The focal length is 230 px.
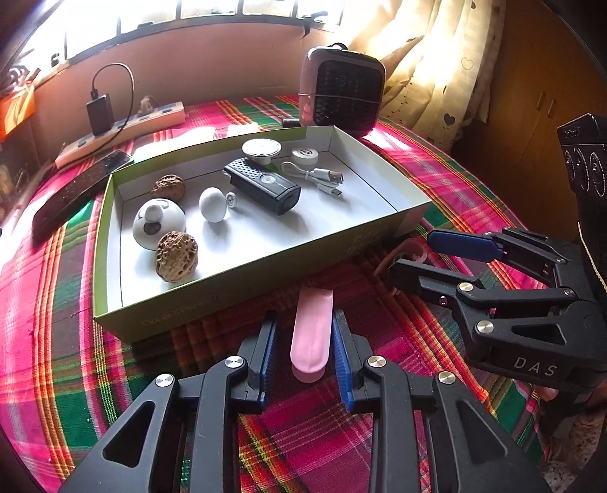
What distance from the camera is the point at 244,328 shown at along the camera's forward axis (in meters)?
0.123

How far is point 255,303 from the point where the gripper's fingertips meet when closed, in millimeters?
29

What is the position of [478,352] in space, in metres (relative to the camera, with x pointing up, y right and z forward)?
(-0.036, 0.067, 0.065)

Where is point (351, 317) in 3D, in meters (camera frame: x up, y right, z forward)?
(-0.036, 0.029, 0.136)

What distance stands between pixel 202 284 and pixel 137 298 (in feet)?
0.206

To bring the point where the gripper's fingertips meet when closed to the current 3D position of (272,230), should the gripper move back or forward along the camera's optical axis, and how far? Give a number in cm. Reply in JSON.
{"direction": "forward", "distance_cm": 3.9}

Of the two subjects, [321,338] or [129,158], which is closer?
[321,338]

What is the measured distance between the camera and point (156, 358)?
103mm

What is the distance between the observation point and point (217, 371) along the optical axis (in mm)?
72

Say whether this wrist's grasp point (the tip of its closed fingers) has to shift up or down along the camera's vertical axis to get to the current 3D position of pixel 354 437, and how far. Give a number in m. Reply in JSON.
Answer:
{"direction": "down", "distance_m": 0.058}

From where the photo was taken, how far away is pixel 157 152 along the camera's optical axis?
23.1 centimetres

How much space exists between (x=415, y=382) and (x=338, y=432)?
0.055m

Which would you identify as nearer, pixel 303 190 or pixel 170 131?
pixel 303 190

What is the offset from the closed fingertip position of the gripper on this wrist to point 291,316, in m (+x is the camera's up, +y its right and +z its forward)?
(0.001, -0.006, 0.001)

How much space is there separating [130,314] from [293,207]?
0.469 ft

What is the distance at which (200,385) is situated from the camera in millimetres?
68

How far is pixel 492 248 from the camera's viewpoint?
123mm

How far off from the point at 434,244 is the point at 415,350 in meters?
0.081

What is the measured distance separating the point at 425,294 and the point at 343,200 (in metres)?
0.123

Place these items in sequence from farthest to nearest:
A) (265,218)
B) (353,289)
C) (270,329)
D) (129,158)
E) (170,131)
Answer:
(170,131) > (129,158) > (265,218) > (353,289) > (270,329)

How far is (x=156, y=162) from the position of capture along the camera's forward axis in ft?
0.540

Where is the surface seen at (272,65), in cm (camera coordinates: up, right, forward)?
(45.9, -7.5, 41.6)

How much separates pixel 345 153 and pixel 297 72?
16.48 inches

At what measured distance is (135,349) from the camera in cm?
10.2

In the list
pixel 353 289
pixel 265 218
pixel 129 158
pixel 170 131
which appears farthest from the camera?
pixel 170 131

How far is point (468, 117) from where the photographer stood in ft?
2.071
